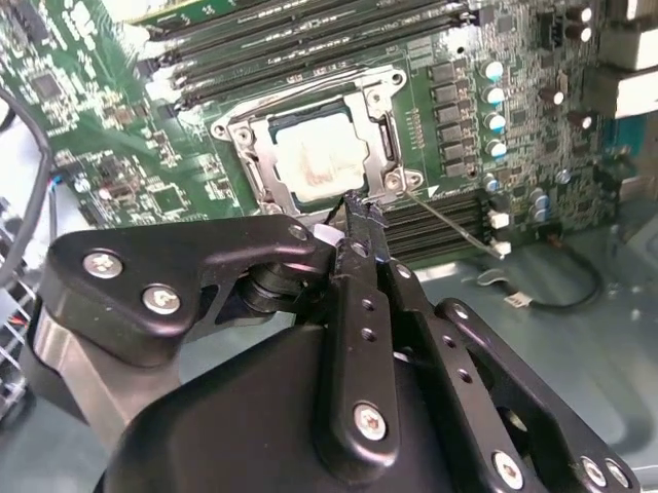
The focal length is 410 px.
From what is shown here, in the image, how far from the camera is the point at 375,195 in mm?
228

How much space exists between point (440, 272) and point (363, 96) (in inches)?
4.83

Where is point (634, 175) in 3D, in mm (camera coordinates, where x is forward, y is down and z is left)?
(206, -36, -157)

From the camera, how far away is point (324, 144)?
0.209 m

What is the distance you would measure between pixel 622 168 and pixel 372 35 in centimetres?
14.8

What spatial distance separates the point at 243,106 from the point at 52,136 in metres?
0.104

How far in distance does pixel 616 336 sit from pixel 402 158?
0.134m

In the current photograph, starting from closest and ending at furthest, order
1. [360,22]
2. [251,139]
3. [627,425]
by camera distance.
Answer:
1. [627,425]
2. [360,22]
3. [251,139]

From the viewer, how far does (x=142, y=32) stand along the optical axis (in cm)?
17.1

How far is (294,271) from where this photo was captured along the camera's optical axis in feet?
0.365

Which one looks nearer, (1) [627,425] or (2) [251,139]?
(1) [627,425]

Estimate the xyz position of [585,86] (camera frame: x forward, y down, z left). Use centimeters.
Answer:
(20.2, -7.9, -12.9)

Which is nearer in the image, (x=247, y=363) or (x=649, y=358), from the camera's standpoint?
(x=247, y=363)

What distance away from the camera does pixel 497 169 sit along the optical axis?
0.227 metres

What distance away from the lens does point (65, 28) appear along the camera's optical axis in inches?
7.34

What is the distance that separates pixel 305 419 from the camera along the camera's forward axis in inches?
2.57

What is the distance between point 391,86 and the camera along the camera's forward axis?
0.200m

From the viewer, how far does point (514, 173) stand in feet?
0.747

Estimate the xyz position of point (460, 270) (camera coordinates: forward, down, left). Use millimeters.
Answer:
(257, 16, -84)

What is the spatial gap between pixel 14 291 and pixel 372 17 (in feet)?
0.855

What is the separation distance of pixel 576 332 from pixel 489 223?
7.0cm

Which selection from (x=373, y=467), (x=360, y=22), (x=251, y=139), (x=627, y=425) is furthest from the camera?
(x=251, y=139)

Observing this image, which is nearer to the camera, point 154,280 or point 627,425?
point 154,280
